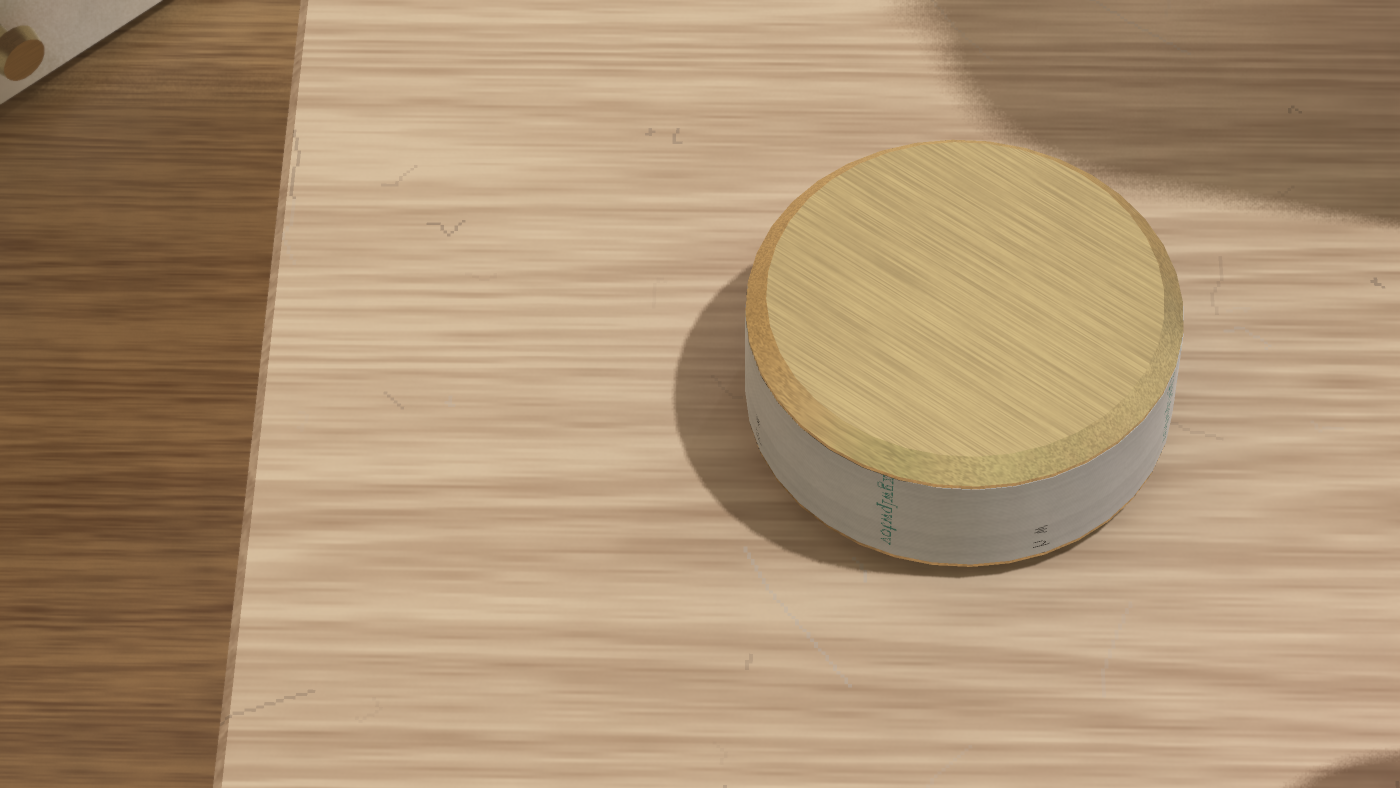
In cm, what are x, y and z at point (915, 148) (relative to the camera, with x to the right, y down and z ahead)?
(4.3, -4.9, 79.2)

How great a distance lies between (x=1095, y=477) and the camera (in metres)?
0.758

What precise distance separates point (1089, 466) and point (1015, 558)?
27mm

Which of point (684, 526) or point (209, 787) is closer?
point (684, 526)

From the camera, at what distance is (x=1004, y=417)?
29.61 inches

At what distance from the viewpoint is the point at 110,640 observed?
1789mm

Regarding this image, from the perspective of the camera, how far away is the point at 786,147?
2.749ft

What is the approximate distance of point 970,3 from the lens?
0.861 m

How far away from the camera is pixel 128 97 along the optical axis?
1.980 meters

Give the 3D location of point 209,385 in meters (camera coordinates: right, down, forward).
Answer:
(-0.231, -0.004, 1.874)

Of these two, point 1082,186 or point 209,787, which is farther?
point 209,787

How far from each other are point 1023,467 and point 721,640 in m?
0.068

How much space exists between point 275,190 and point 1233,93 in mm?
1145

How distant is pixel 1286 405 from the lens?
796mm

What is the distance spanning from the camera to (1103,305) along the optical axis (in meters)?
0.768

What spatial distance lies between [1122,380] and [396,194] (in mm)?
167

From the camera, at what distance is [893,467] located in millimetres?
749

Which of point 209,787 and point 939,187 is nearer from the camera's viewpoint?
point 939,187

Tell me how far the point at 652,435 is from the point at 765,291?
0.042 metres

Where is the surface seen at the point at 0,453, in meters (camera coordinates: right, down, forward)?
(-0.325, 0.028, 1.852)

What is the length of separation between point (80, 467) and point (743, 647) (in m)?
1.122
